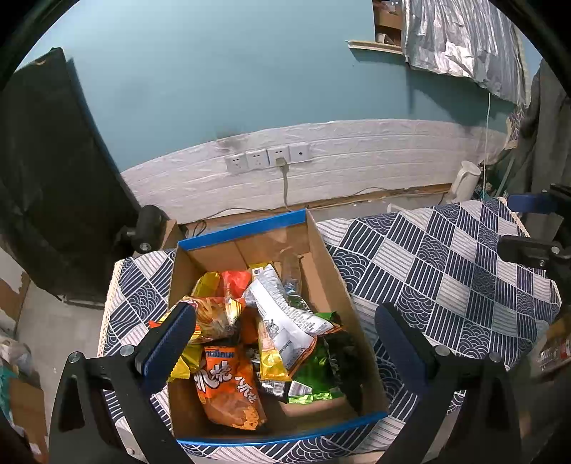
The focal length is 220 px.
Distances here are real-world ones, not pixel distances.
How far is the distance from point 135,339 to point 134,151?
75.0 cm

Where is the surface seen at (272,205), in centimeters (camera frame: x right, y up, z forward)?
(-5.7, 16.3, 101.3)

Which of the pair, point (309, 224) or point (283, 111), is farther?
point (283, 111)

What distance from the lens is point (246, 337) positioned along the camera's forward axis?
0.927 ft

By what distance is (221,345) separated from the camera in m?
0.225

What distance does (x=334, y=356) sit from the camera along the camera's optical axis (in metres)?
0.196

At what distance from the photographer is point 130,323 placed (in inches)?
13.88

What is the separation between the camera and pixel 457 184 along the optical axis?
78.1cm

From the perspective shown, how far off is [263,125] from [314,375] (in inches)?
30.32

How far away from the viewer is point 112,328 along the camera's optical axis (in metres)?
0.336

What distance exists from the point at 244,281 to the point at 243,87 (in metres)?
0.636

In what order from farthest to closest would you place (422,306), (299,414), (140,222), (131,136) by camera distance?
(140,222) → (131,136) → (422,306) → (299,414)

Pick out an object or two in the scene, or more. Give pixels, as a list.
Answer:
- blue-edged cardboard box [330,271]

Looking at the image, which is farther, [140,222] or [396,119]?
[140,222]

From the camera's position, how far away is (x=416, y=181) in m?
0.955

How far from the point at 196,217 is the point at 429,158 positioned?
3.921ft

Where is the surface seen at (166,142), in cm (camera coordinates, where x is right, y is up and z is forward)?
(-46.1, 38.3, 70.3)

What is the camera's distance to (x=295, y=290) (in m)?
0.320
